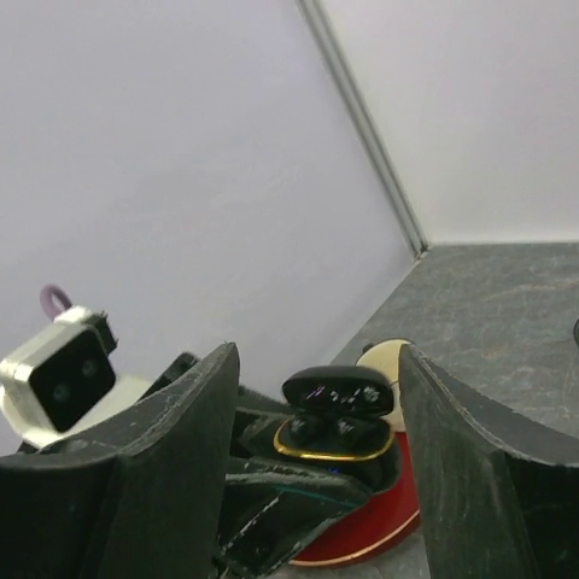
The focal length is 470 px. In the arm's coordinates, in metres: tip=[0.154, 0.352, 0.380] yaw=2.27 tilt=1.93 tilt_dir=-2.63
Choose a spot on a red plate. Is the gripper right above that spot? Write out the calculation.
Red plate: at (366, 531)
Going straight down, the gripper lands: below the image
Gap right in the image: about -0.130 m
Gap up in the image: about 0.210 m
Image right, in the arm's axes = (cos(yaw), sin(yaw)) = (cos(2.27), sin(2.27)) = (-0.644, 0.765)
Image up, in the arm's axes = (-sin(yaw), cos(yaw)) = (-0.765, -0.644)
Move = gap right * image right + gap up * image up = -0.130 * (-0.644, 0.765) + 0.210 * (-0.765, -0.644) = (-0.077, -0.235) m
Target = tip + move = (0.154, 0.352) + (-0.077, -0.235) = (0.077, 0.117) m
Distance to move = sqrt((-0.077)^2 + (-0.235)^2) = 0.247 m
Lined up (within 0.02 m)? 0.247 >= 0.02, so no
